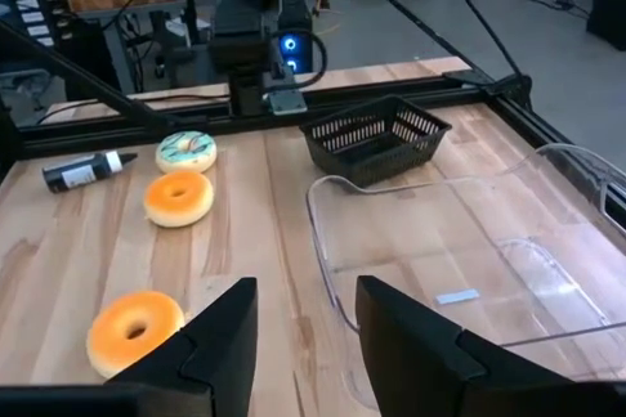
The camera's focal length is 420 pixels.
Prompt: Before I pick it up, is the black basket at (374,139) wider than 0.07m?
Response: Yes.

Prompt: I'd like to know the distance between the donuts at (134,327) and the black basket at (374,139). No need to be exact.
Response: About 0.40m apart.

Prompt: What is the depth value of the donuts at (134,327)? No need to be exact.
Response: I'd estimate 0.36m.

